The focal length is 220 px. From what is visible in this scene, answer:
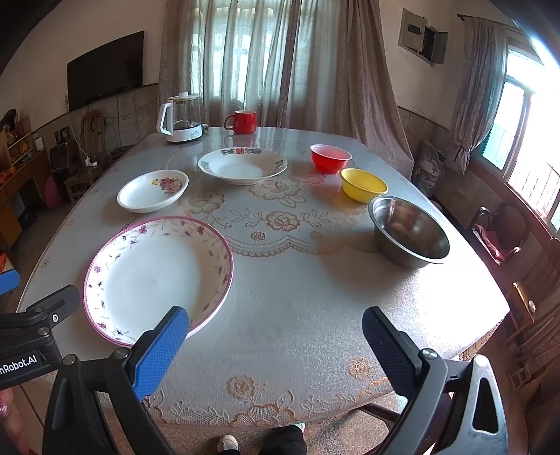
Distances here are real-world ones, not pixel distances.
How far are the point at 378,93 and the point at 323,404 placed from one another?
7.252 ft

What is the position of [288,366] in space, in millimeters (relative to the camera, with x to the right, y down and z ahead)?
(14, 123, 192)

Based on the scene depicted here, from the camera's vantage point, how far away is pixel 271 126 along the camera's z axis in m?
1.780

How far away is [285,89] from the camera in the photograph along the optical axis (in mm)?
1524

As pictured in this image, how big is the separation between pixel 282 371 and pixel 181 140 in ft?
2.356

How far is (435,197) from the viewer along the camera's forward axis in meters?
2.157

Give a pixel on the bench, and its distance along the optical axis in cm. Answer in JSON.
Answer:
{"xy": [297, 290], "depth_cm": 26.3}

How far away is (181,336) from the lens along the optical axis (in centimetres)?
9.7

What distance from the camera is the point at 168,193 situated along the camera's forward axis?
38.5cm

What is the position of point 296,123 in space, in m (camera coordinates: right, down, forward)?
(0.196, -1.136, 1.785)

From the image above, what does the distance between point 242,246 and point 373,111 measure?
6.421ft

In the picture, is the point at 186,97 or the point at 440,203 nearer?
the point at 186,97

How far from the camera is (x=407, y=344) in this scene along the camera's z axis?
0.069 m

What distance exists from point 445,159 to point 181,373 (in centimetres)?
283.8

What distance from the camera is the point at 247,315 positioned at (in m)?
0.231

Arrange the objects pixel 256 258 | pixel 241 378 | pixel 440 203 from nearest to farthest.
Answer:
pixel 241 378 → pixel 256 258 → pixel 440 203

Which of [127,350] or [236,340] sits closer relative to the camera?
[127,350]

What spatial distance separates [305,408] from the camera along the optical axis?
16.0cm
